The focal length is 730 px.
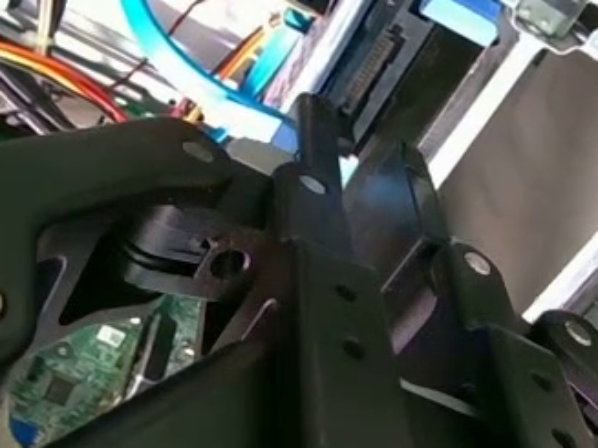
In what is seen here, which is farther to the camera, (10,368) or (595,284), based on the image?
(595,284)

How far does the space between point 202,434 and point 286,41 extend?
182mm

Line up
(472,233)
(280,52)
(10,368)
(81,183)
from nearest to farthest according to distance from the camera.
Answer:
(10,368), (81,183), (280,52), (472,233)

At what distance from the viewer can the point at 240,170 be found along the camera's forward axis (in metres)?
0.12

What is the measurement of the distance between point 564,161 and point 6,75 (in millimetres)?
193

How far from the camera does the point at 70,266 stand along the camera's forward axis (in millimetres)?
94

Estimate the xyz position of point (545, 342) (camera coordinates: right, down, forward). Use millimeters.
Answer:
(40, 19, 117)

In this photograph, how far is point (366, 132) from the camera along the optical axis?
6.91 inches

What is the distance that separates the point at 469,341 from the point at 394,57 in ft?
0.27

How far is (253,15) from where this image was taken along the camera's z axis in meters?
0.31

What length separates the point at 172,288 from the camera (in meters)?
0.11

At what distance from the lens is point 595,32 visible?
155 mm

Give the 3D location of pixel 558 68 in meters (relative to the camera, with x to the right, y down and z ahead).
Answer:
(0.100, -0.060, 0.276)

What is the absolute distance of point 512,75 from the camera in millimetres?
166

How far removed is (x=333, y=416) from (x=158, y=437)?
0.02 metres

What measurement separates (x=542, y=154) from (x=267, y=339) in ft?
0.65

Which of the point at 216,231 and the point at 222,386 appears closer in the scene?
the point at 222,386

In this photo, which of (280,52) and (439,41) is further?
(280,52)

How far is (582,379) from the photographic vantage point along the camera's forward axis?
0.11 meters

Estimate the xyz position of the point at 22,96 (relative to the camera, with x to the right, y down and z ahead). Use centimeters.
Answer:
(-9.7, -4.5, 25.3)

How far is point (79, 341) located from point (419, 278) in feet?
1.01

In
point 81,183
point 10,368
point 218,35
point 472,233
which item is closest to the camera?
point 10,368

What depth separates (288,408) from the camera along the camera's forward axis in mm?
77
